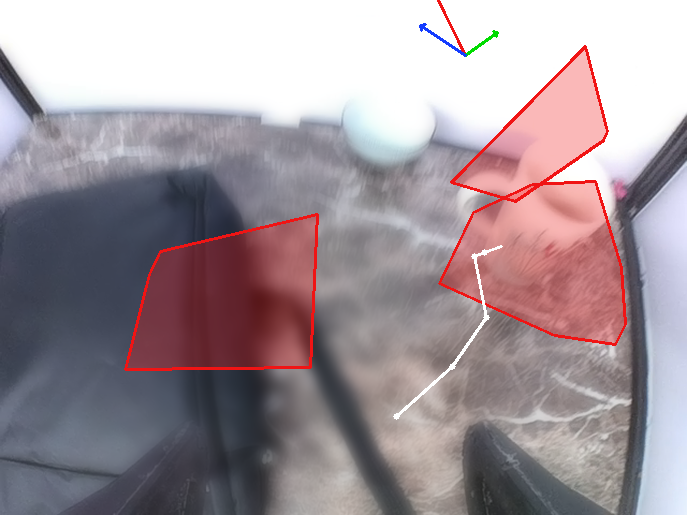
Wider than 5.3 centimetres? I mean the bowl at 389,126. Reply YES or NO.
YES
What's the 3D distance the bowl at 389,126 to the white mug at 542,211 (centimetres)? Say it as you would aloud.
Twenty-three centimetres
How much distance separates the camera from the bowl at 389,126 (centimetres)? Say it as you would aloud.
Forty-three centimetres
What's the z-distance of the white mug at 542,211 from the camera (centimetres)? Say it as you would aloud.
Twenty-six centimetres
